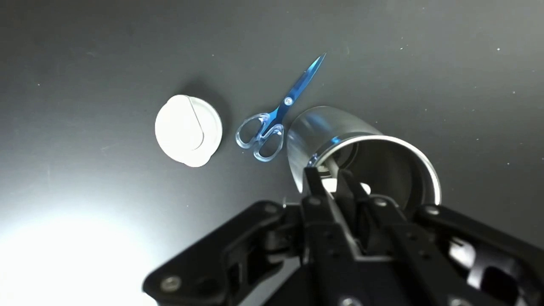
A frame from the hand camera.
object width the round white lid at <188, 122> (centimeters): 9
